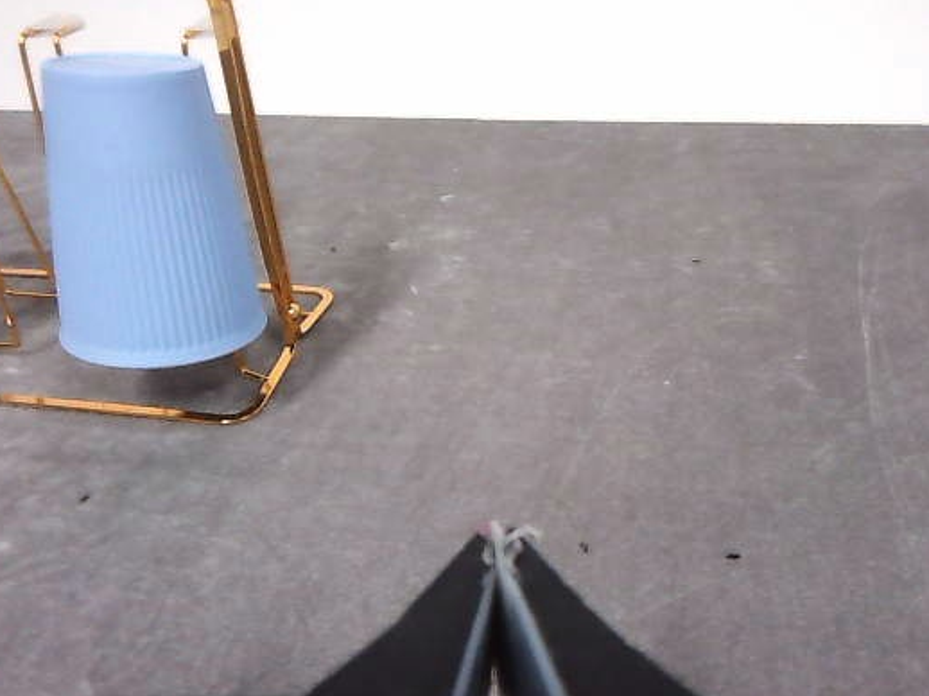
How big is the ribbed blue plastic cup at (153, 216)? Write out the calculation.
Real size ~ 11.5 cm
Edge pixels: (140, 54), (166, 366)
Size in pixels = sqrt((166 - 140)**2 + (366 - 54)**2) = 313 px
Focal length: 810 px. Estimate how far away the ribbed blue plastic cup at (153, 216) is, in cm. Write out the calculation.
Distance from the camera = focal length * real size / size in pixels = 810 * 11.5 / 313 = 29.8 cm
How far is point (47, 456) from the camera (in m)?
0.339
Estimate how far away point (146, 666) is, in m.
0.253
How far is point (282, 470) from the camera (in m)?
0.330
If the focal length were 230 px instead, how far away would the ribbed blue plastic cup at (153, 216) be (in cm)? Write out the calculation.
Distance from the camera = focal length * real size / size in pixels = 230 * 11.5 / 313 = 8.5 cm
